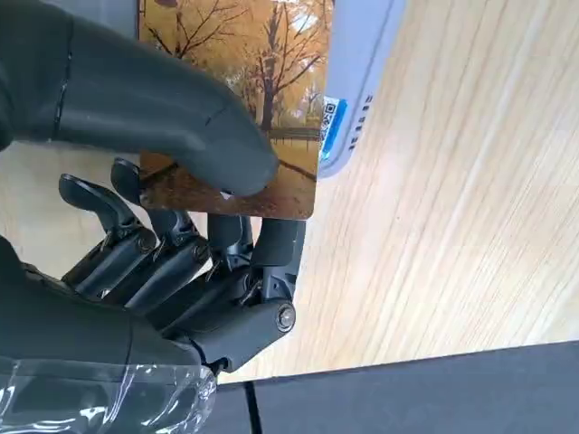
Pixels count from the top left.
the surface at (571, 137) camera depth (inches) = 13.6
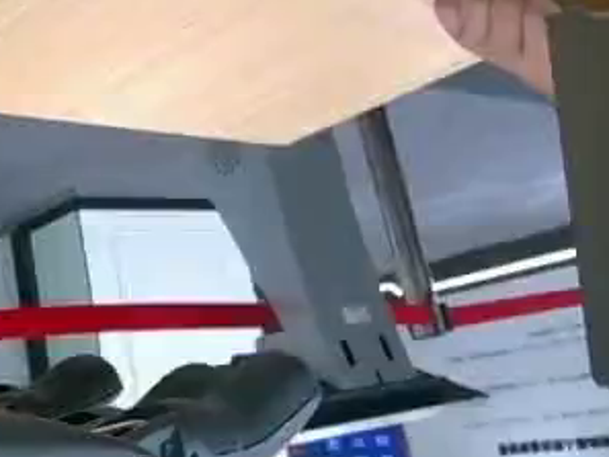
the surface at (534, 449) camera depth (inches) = 316.9
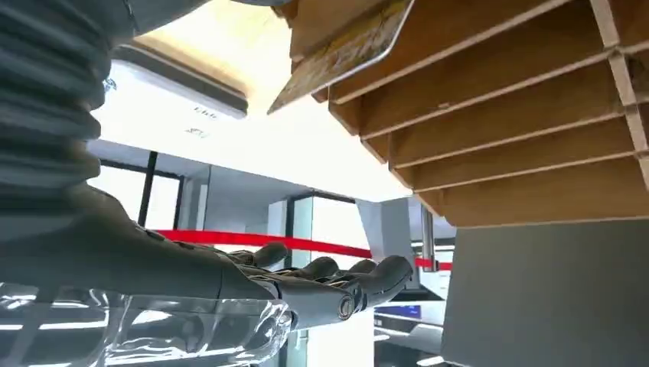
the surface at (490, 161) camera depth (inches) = 6.8
